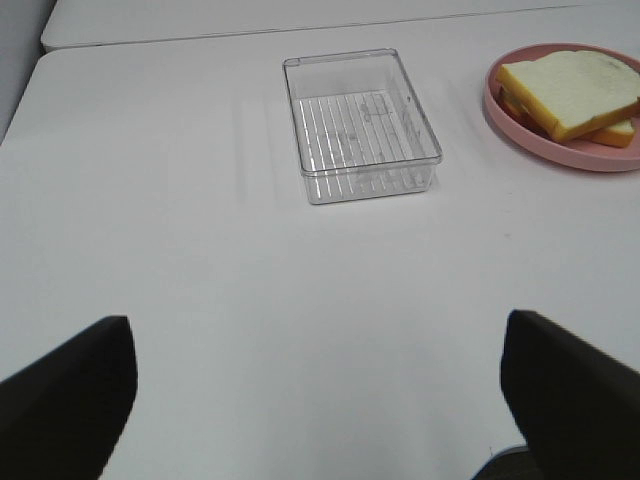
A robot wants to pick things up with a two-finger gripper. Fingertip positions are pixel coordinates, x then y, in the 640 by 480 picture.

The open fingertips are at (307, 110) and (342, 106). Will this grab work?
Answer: No

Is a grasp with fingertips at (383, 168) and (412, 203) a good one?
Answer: Yes

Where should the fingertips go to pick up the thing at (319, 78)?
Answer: [[382, 108], [429, 105]]

